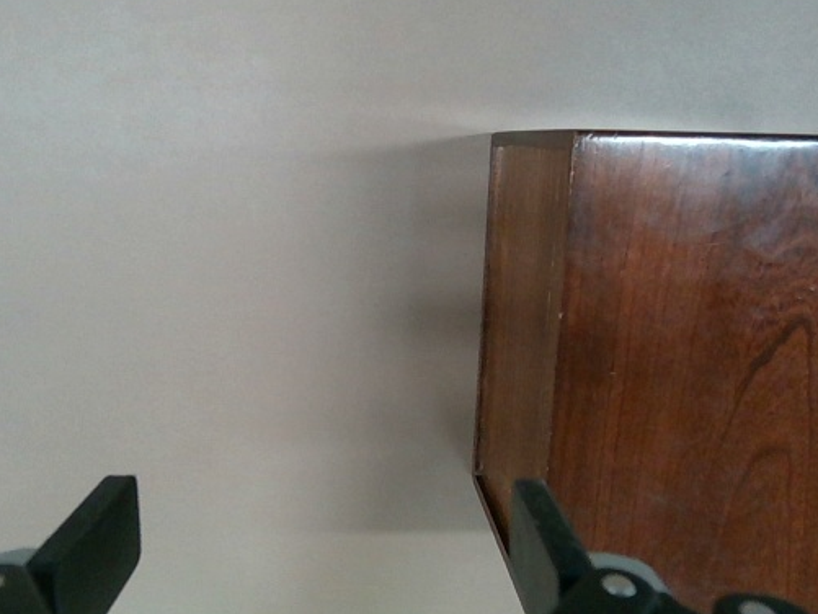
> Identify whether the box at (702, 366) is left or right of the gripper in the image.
right
